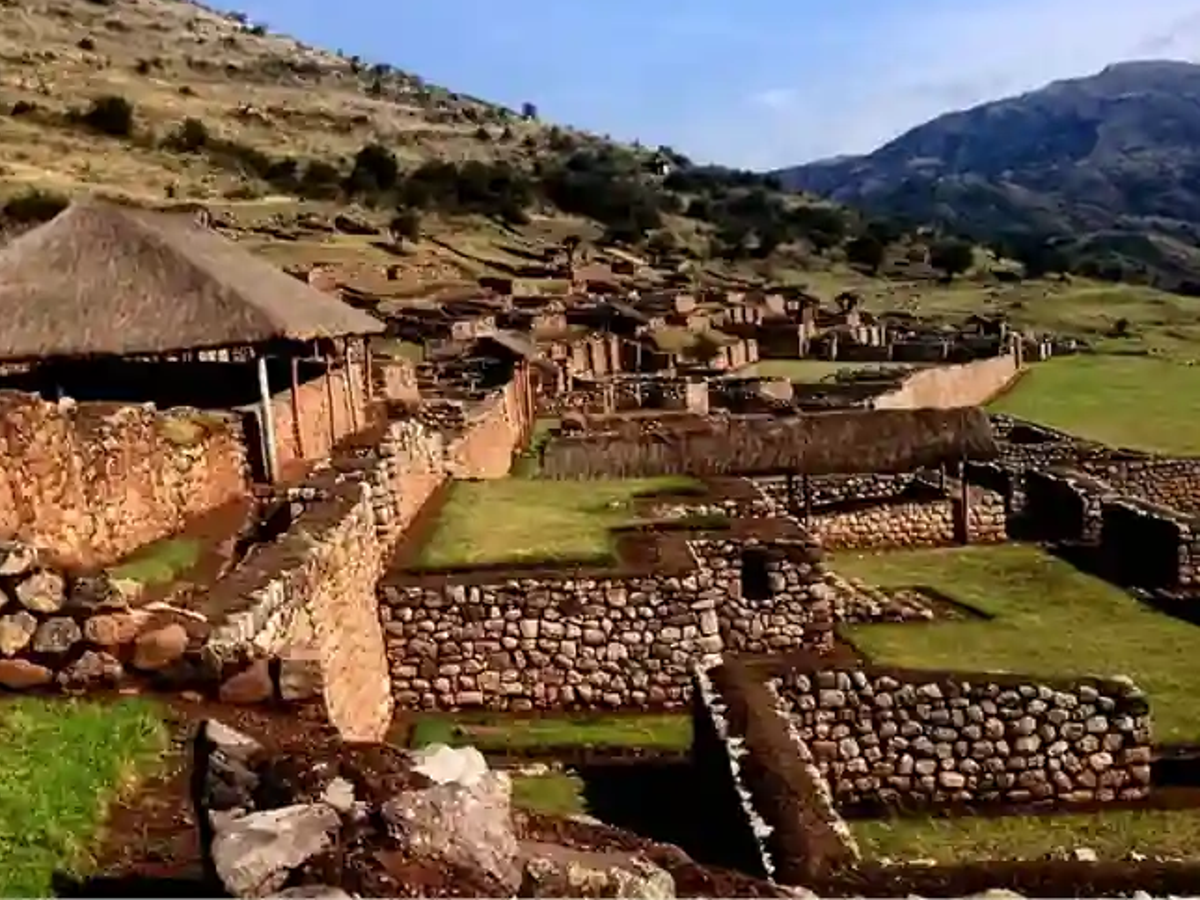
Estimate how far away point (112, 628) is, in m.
5.984
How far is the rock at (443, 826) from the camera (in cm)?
399.2
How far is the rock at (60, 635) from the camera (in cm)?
593.8
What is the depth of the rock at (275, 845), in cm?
394.5
